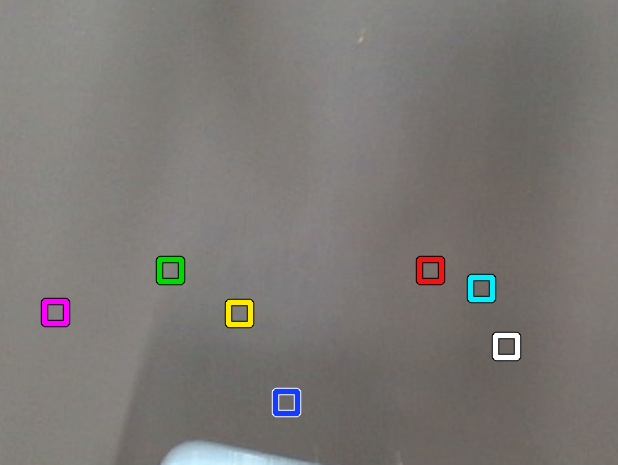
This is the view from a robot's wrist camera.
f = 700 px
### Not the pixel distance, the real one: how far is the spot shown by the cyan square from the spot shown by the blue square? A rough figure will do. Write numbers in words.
one hundred fifty-eight millimetres

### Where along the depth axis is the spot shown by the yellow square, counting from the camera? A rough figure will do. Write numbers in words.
four hundred ninety-nine millimetres

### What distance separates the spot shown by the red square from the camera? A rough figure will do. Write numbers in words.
four hundred ninety-five millimetres

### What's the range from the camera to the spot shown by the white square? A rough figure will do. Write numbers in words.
four hundred seventy-three millimetres

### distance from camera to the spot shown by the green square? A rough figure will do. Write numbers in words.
five hundred thirteen millimetres

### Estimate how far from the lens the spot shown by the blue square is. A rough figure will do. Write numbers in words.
four hundred seventy-eight millimetres

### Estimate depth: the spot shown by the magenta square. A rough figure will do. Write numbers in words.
five hundred twelve millimetres

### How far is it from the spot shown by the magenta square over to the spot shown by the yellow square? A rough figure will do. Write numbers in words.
one hundred twenty-seven millimetres

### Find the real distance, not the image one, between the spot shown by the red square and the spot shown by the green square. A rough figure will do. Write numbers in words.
one hundred eighty-four millimetres

